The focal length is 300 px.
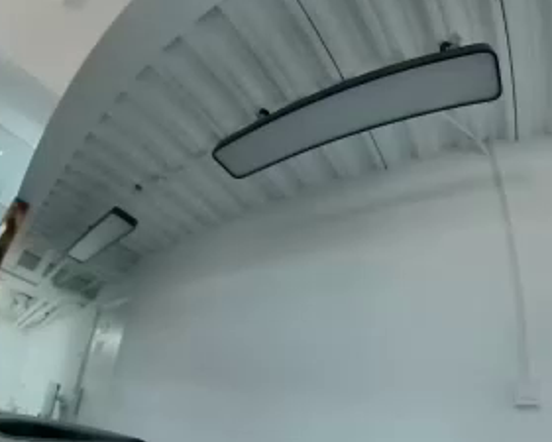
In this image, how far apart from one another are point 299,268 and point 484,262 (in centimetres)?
72.1

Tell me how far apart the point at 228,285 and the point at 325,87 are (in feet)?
3.091

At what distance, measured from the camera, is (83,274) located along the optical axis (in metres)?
2.318

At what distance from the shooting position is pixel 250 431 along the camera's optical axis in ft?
2.942

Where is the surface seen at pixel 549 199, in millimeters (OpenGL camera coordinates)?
(941, 160, -815)

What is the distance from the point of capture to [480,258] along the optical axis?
0.831 m

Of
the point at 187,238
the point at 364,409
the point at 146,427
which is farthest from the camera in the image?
the point at 187,238

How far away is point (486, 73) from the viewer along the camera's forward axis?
2.296 feet

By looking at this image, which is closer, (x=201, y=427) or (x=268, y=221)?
(x=201, y=427)

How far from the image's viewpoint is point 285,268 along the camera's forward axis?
1.282 m

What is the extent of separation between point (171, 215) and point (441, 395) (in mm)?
1646

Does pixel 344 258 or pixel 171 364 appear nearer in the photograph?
pixel 344 258

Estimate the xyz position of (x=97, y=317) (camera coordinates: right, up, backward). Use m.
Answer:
(-1.441, -0.650, -2.193)

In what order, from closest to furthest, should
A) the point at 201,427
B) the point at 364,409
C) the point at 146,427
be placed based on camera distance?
the point at 364,409 < the point at 201,427 < the point at 146,427

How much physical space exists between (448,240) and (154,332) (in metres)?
1.559

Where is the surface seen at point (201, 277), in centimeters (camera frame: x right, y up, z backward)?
(-40.5, -28.8, -160.3)

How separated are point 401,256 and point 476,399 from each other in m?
0.562

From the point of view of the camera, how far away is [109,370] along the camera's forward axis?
1693 mm

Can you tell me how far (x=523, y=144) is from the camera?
1.025 m

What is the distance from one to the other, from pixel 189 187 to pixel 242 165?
575 mm

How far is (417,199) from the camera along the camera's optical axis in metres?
1.131

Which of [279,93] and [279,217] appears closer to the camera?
[279,93]

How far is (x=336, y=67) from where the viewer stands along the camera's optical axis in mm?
1048
